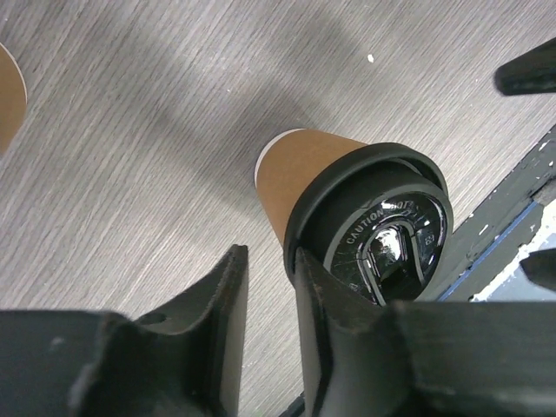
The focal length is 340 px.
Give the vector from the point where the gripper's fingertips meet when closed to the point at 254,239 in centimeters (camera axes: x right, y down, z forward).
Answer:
(-1.5, 0.4, 10.7)

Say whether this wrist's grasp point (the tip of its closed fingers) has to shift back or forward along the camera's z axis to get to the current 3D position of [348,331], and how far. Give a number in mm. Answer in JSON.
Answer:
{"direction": "back", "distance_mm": 104}

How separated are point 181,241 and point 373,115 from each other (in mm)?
162

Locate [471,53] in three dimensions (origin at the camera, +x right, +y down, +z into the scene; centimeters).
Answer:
(14.0, -11.4, 24.5)

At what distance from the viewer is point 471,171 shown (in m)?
0.30

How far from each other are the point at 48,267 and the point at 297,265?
0.18 m

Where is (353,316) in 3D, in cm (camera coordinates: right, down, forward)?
(1.6, 2.3, 7.3)

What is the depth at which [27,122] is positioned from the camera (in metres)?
0.18

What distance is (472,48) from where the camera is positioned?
0.798 feet

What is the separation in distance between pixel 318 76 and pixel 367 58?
0.04 m

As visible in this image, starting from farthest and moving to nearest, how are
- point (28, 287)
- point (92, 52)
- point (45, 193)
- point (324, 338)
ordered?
point (28, 287) > point (45, 193) > point (92, 52) > point (324, 338)

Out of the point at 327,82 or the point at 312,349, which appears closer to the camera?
the point at 312,349

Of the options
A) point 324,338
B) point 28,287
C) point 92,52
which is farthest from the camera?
point 28,287

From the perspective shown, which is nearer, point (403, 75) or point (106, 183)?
point (106, 183)

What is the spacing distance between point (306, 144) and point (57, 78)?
0.13 metres

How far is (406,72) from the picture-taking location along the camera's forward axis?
0.23 metres

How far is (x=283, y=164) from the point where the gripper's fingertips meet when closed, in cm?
5.5

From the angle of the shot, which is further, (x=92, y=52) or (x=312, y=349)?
(x=92, y=52)

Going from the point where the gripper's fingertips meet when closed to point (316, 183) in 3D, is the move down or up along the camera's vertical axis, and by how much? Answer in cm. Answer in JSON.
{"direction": "up", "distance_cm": 2.9}

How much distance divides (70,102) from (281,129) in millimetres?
121

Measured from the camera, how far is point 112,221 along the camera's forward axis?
215mm

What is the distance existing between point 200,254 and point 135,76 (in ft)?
0.41

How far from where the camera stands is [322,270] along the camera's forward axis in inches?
4.34

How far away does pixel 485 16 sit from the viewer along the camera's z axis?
0.772 ft

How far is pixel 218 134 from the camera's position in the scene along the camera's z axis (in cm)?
21.2

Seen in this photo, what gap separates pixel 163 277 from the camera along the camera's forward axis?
24.5cm

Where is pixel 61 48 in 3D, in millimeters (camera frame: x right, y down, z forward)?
(-108, -80, 167)
